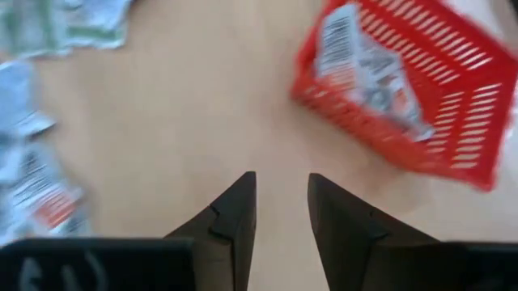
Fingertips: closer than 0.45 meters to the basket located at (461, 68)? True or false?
true
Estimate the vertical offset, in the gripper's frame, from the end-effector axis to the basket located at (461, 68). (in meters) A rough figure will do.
0.04 meters up
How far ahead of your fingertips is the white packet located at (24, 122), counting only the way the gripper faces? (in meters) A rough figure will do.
0.06 meters
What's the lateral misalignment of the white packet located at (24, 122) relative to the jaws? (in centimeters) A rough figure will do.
15 centimeters to the left
